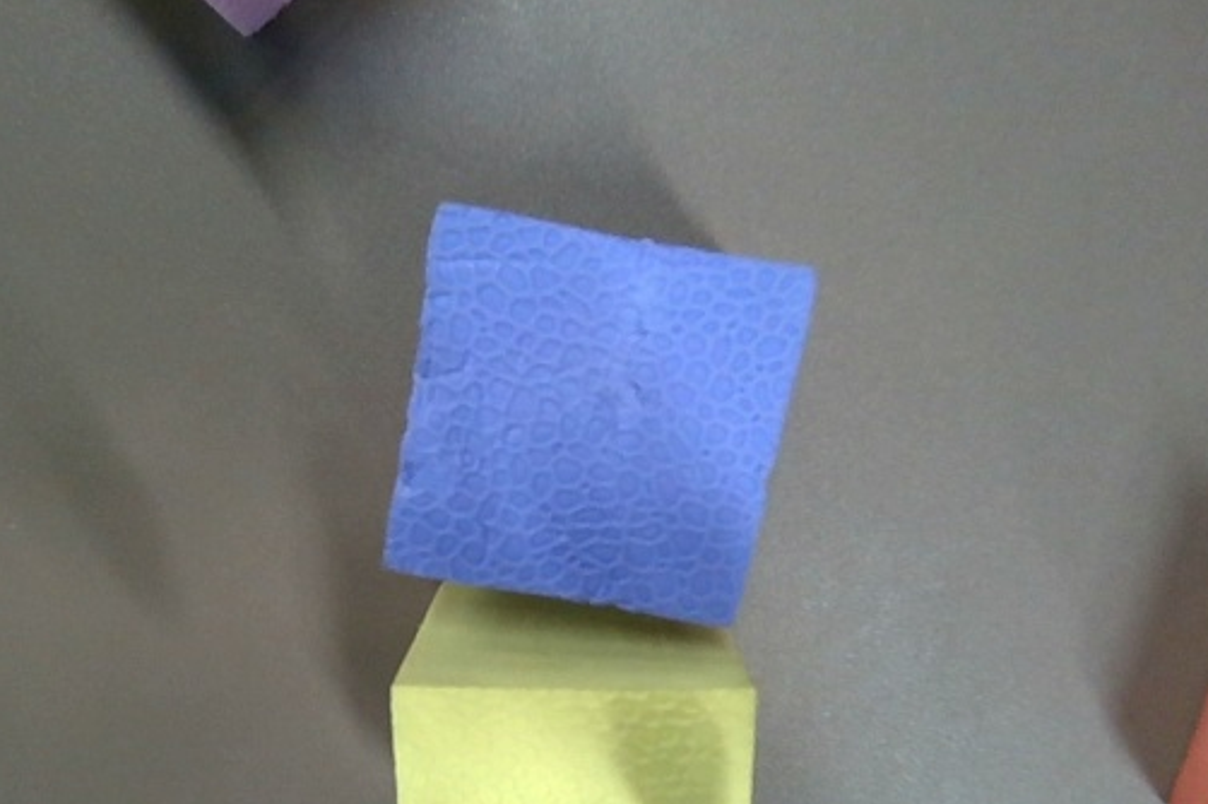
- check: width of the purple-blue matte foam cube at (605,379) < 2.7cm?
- No
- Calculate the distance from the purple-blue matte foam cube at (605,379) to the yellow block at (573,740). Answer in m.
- 0.059m
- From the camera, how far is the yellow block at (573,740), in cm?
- 15.4cm
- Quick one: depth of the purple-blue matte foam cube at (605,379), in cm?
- 14.3cm
